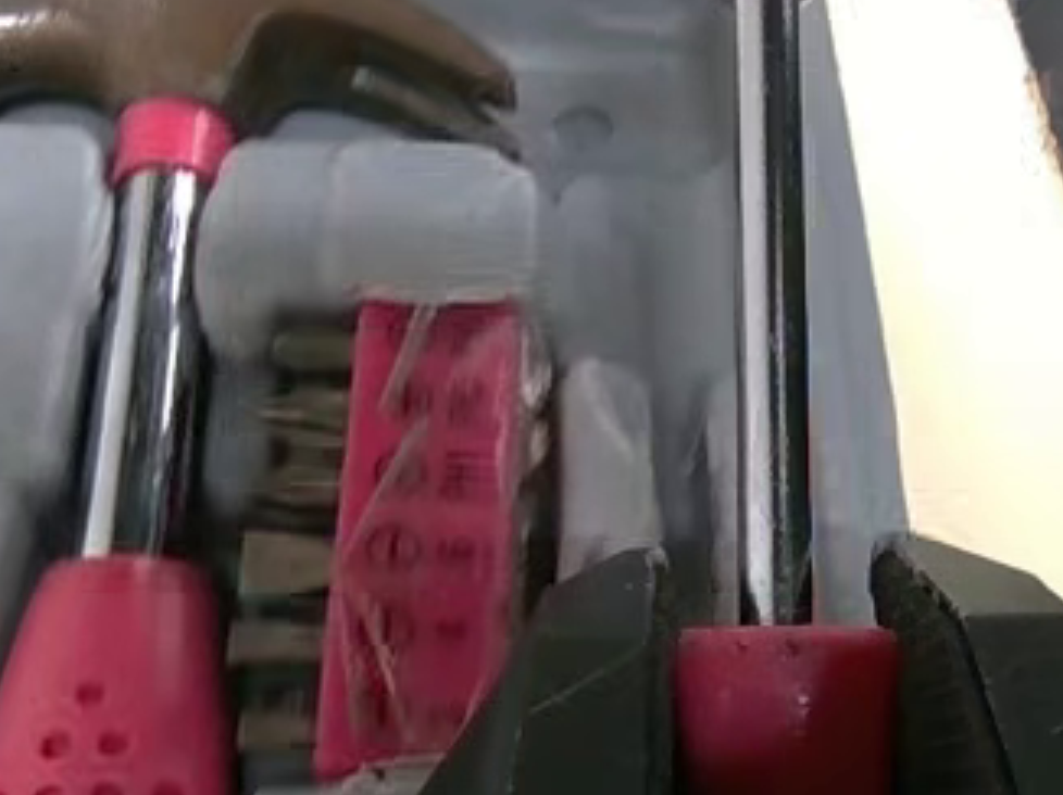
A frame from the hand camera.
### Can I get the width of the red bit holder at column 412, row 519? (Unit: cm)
About 1.6 centimetres.

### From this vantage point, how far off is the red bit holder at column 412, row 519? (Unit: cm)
About 12.1 centimetres.

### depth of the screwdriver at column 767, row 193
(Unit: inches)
About 4.1 inches.

